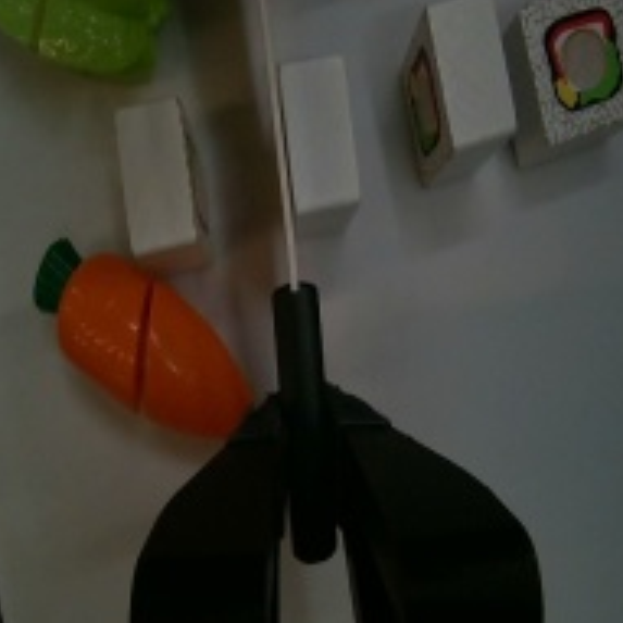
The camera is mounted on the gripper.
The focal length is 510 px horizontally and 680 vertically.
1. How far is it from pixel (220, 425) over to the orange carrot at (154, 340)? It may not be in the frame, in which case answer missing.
3 cm
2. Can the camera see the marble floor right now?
nope
